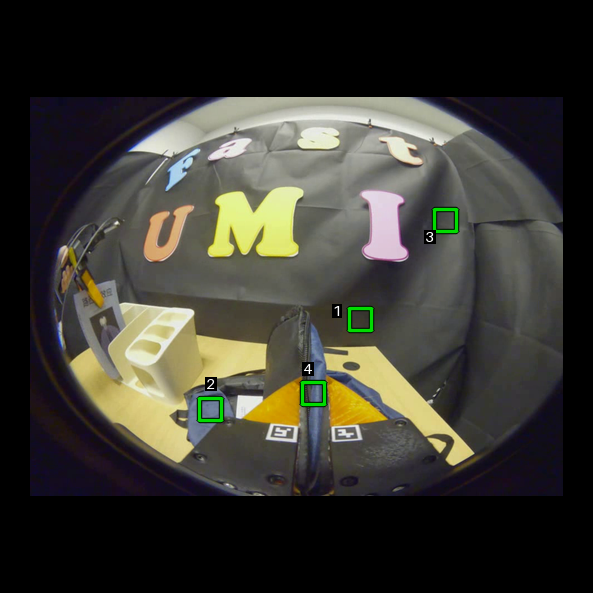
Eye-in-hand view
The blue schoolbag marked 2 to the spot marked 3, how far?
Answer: Approximately 98.6 centimeters
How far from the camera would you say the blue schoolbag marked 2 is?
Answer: Approximately 26.2 centimeters
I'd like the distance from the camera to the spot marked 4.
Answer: Approximately 9.8 centimeters
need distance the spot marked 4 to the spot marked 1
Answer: Approximately 55.7 centimeters
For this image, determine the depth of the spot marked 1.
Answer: Approximately 61.1 centimeters
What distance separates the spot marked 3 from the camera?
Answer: Approximately 47.4 centimeters
